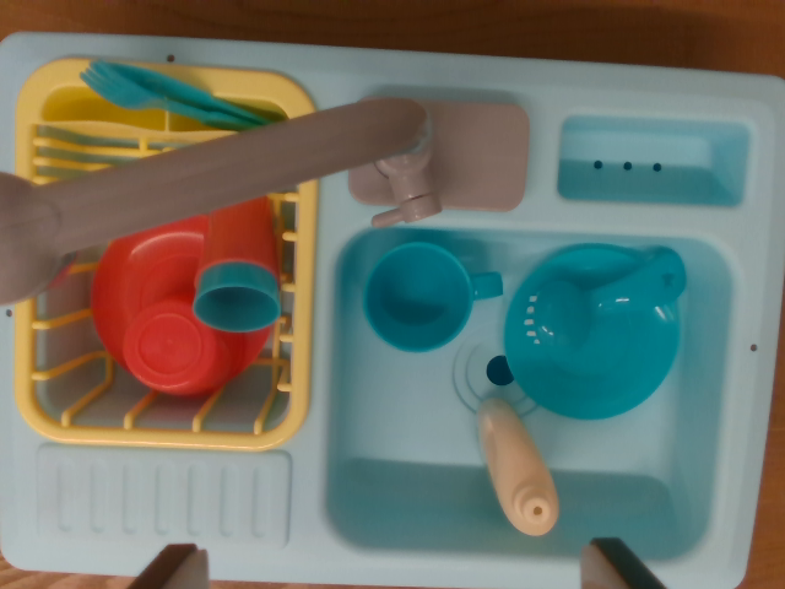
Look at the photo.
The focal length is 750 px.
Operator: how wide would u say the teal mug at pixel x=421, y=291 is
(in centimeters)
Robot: 5.9 cm.
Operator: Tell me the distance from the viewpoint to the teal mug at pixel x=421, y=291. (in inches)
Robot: 17.1 in.
